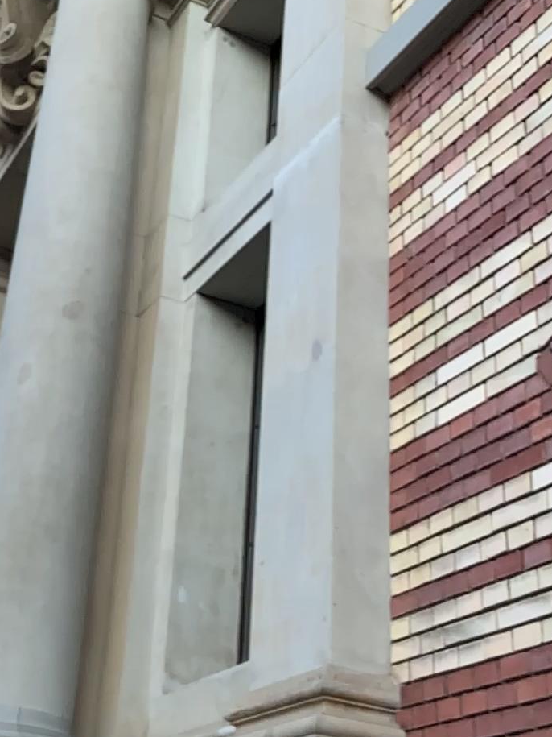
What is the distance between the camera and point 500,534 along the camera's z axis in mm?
3900

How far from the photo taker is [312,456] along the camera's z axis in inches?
184

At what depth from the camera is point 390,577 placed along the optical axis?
171 inches

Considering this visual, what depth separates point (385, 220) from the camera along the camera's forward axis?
16.4ft

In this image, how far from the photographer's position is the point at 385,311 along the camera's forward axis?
15.9ft

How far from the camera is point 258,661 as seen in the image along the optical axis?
4566 millimetres

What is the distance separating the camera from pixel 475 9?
4.80 meters

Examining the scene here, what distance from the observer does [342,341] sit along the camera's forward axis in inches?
190
